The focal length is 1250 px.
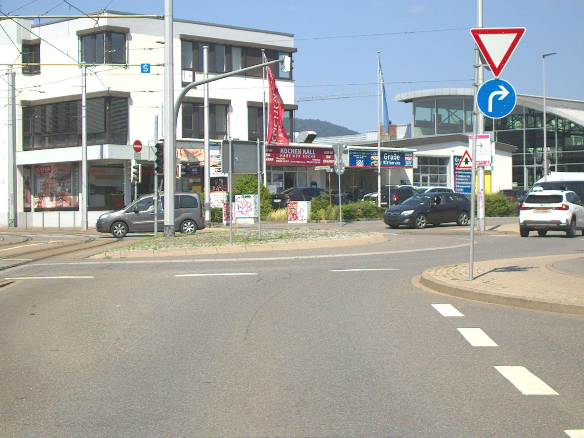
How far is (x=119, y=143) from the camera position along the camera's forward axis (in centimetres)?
6482

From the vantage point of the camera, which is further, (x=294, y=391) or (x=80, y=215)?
(x=80, y=215)

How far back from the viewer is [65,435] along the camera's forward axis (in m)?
7.94

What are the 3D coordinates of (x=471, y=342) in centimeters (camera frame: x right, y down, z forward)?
(184, 125, 1285)

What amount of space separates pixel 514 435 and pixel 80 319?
8.32m

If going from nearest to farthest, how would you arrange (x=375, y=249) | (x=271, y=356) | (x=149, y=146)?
(x=271, y=356) < (x=375, y=249) < (x=149, y=146)

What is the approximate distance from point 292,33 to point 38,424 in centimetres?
6846

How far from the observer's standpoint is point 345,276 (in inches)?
868

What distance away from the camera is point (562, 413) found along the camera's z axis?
867 cm

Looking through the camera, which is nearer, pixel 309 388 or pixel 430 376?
pixel 309 388

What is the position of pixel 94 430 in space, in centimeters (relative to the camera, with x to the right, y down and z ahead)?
(-129, 137, 814)

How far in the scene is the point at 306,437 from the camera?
7879 mm

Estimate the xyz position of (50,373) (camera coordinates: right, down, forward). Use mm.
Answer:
(-2078, 1321, 10752)

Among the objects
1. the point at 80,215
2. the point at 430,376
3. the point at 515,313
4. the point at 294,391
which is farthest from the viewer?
the point at 80,215

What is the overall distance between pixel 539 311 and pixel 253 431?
28.5ft

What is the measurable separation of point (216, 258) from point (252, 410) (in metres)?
18.9

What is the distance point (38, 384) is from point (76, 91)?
60813 millimetres

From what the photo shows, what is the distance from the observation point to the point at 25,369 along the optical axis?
1097 centimetres

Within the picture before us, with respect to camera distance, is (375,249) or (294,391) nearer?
(294,391)

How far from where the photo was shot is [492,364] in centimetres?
1112

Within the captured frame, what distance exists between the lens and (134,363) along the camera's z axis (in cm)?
1124

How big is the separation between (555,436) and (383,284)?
12.4 metres

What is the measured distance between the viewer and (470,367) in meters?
10.9
